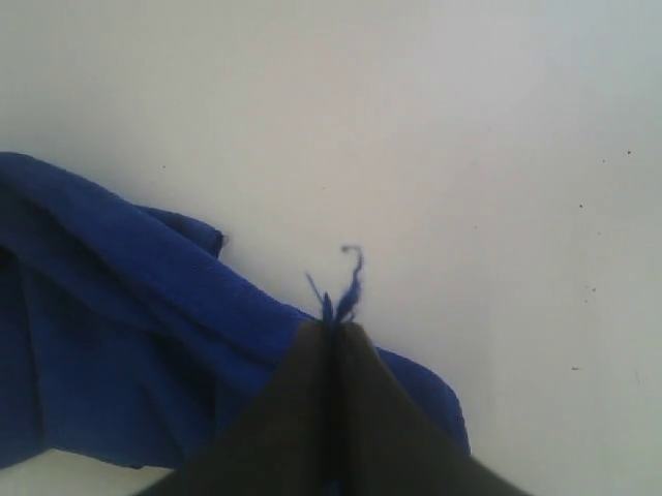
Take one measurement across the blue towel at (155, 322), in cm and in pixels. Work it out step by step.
Real span ≈ 12.6 cm
Edges: (155, 210), (155, 465)
Apparent span = 465 - 210 = 255 px
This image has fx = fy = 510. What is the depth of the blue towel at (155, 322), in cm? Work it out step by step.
Depth = focal length * real span / apparent span = 510 * 12.6 / 255 = 25.2 cm
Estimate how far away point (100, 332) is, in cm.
25.1
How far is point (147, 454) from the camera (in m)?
0.244
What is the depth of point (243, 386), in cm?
24.0
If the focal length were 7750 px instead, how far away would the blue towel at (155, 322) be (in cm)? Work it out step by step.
Depth = focal length * real span / apparent span = 7750 * 12.6 / 255 = 382.9 cm
